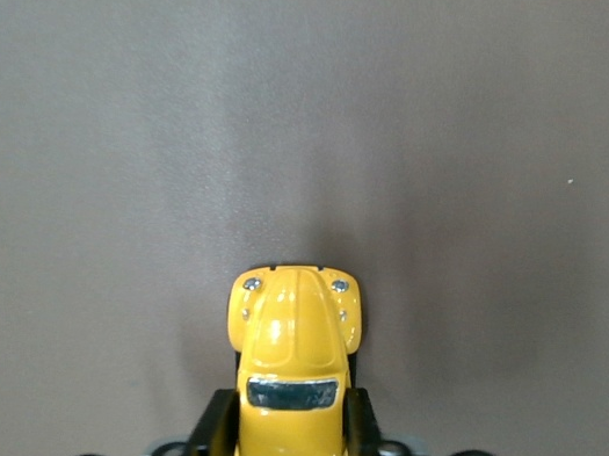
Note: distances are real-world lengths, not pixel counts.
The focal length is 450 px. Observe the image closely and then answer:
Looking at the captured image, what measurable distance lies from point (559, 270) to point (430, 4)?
4.25 inches

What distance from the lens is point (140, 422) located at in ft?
0.58

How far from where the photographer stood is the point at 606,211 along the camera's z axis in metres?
0.16

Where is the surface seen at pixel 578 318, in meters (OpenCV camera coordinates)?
(0.104, 0.034, 0.165)

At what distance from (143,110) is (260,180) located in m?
0.05

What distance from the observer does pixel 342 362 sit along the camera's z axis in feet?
0.48

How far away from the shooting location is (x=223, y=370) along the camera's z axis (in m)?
0.17

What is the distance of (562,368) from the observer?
167 mm

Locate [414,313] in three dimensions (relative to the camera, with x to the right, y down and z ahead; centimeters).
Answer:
(4.2, 3.2, 16.8)

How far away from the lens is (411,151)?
0.534ft

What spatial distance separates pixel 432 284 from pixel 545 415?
2.74 inches

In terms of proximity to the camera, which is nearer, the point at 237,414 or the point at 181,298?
the point at 237,414

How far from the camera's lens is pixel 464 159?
0.532 feet

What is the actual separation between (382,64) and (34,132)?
12.9 centimetres

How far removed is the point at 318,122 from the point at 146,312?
0.10 metres

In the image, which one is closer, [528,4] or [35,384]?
[528,4]

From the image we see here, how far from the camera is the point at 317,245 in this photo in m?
0.17

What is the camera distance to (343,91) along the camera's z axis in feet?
0.53

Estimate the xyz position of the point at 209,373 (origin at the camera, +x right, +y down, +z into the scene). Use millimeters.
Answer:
(-37, 56, 173)

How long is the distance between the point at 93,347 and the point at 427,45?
0.551 feet
